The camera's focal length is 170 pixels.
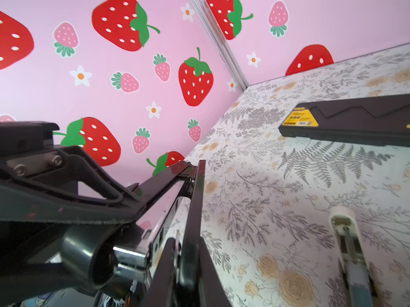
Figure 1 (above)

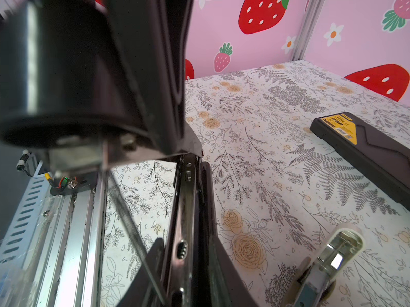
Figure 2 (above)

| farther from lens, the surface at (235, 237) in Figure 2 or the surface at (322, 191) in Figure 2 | The surface at (322, 191) in Figure 2 |
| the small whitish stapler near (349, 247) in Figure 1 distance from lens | 0.200 metres |
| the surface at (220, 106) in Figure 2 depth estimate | 0.464 metres |
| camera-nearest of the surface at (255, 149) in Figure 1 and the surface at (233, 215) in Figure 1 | The surface at (233, 215) in Figure 1 |
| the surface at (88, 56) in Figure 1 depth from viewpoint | 0.526 metres |
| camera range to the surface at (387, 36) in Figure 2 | 0.510 metres |
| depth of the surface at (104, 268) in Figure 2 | 0.205 metres |
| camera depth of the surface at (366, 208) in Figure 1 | 0.253 metres |
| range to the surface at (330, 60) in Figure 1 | 0.564 metres |
